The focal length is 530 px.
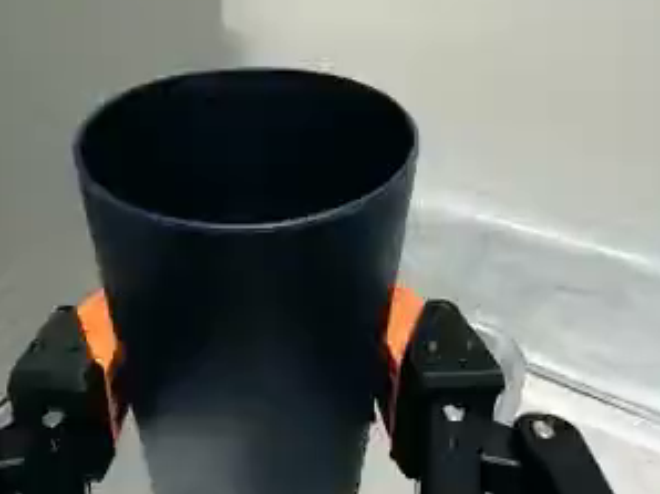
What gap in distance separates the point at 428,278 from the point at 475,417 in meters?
0.281

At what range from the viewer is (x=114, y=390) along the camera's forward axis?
137mm

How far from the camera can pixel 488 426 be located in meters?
0.136

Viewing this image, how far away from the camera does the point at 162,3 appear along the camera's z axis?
28.7cm

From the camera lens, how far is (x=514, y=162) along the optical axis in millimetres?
382

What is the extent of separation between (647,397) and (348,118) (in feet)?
1.080

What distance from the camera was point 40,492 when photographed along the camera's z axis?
0.344 ft

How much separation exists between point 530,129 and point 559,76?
3.8 cm

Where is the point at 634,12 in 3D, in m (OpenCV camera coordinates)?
(0.172, -0.135, 0.316)

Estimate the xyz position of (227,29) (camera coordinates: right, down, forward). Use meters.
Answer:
(-0.086, -0.182, 0.420)

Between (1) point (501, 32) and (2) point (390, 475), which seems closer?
(2) point (390, 475)

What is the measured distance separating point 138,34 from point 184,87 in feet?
0.551

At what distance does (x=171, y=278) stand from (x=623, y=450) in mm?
341

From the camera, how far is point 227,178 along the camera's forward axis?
6.50 inches

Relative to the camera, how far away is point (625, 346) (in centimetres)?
38.0

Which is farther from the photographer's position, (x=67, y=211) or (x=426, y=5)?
(x=426, y=5)

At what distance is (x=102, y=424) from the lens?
129 mm

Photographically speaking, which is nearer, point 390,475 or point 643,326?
point 390,475

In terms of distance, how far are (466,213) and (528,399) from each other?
0.125 meters

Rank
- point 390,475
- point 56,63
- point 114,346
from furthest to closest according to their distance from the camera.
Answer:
1. point 390,475
2. point 56,63
3. point 114,346

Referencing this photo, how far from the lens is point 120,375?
0.432 feet

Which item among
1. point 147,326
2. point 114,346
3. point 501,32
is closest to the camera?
point 147,326

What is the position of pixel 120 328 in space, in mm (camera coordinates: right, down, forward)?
(-46, 18, 114)
